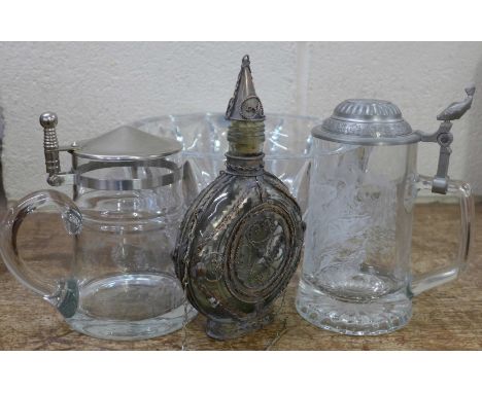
**Question:** Can you measure the glass tankard base at x=131, y=307 to the glass tankard with pewter lid at x=372, y=217 in centimeters?
**Answer:** 19.1

**Question:** How long would a straight line from the hinged lid thumb lever at x=447, y=139 to the embossed oval medallion at x=260, y=253 be in centimeters?
**Answer:** 15.8

**Question:** How far away from the viewer does the pewter lid at x=367, y=123 sit in centimeters?
**Answer:** 60.9

**Question:** What's the z-distance of the embossed oval medallion from the camera in centimeters?
**Answer:** 59.9

**Question:** How far does the glass tankard with pewter lid at x=372, y=217 lie from the point of view of this shot in centimeters?
**Answer:** 64.2

